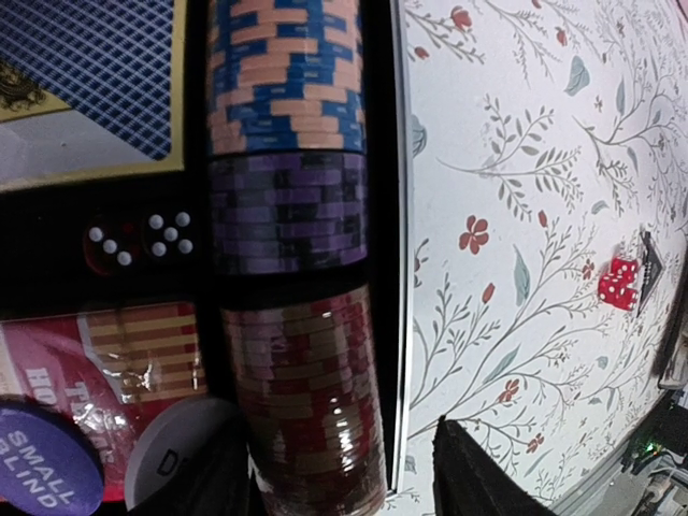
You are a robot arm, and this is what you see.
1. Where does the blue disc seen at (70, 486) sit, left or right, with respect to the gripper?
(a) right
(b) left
b
